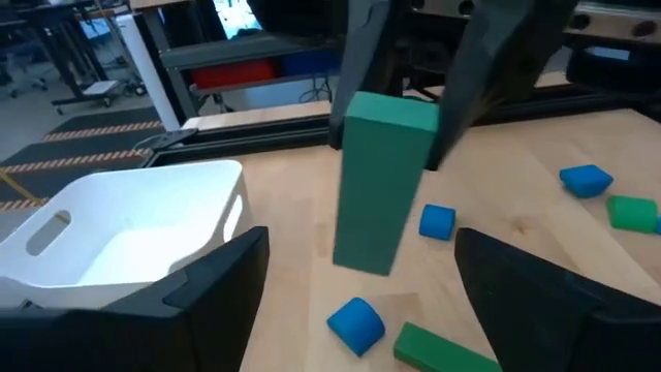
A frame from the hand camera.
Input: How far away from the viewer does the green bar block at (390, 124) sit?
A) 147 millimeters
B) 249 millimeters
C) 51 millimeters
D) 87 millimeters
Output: D) 87 millimeters
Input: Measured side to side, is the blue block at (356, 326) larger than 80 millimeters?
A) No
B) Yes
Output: A) No
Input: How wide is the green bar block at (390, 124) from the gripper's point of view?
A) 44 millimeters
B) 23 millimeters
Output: B) 23 millimeters
